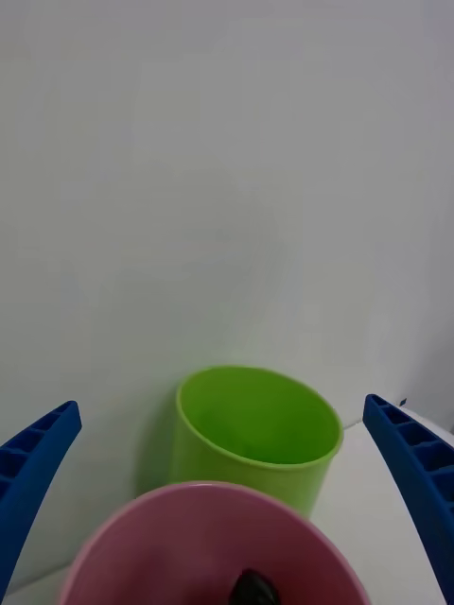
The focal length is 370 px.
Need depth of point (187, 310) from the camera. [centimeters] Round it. I'd say 39 cm.
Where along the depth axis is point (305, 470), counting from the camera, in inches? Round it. Around 12 in.
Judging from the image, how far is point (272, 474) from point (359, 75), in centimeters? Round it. 42 cm or so.
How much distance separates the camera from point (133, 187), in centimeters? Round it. 31 cm or so.
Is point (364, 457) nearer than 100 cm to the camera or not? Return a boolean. true
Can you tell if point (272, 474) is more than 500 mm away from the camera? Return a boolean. false
